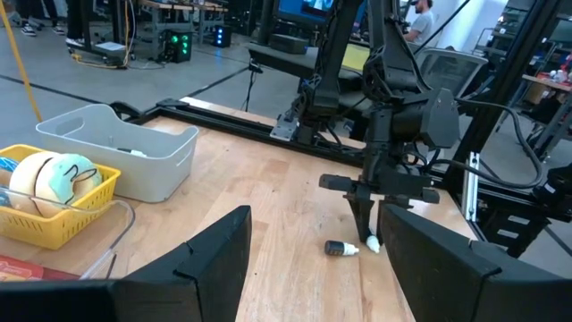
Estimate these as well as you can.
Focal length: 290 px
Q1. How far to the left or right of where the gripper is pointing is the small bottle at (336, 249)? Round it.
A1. right 6 centimetres

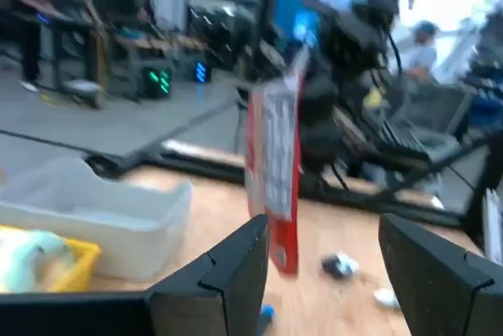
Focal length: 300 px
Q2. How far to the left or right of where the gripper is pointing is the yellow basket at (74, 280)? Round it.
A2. left 23 centimetres

